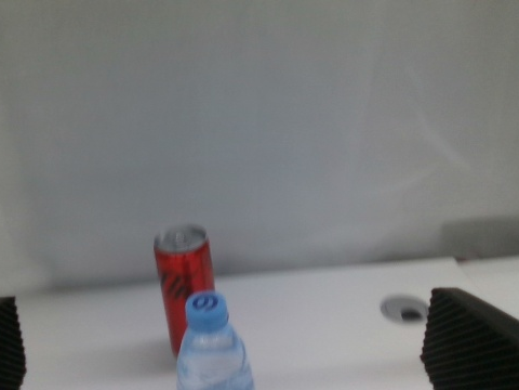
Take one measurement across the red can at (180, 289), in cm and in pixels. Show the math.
Physical size ~ 5.4 cm
Endpoints: (162, 293), (213, 284)
Apparent size = sqrt((213 - 162)**2 + (293 - 284)**2) = 52 px
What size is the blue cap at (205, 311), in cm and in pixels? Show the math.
Physical size ~ 3.0 cm
Endpoints: (186, 315), (226, 308)
Apparent size = sqrt((226 - 186)**2 + (315 - 308)**2) = 41 px
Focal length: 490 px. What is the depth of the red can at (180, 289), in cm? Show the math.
Depth = focal length * physical size / apparent size = 490 * 5.4 / 52 = 50.9 cm
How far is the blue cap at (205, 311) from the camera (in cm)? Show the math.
Depth = focal length * physical size / apparent size = 490 * 3.0 / 41 = 35.9 cm
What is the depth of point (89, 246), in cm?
68.3
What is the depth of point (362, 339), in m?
0.549
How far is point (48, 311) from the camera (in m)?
0.663
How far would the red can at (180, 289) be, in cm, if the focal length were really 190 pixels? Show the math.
Depth = focal length * physical size / apparent size = 190 * 5.4 / 52 = 19.7 cm
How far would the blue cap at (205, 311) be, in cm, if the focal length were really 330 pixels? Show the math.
Depth = focal length * physical size / apparent size = 330 * 3.0 / 41 = 24.1 cm
